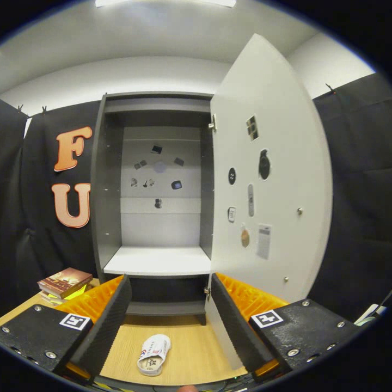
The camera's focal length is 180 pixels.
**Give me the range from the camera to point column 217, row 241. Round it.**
Roughly 44 centimeters.

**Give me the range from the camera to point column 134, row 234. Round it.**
Roughly 69 centimeters.

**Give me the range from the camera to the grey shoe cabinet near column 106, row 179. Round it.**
Roughly 51 centimeters.

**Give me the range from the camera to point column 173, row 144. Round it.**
Roughly 75 centimeters.

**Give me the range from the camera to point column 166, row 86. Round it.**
Roughly 101 centimeters.

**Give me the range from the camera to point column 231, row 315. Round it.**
Roughly 9 centimeters.

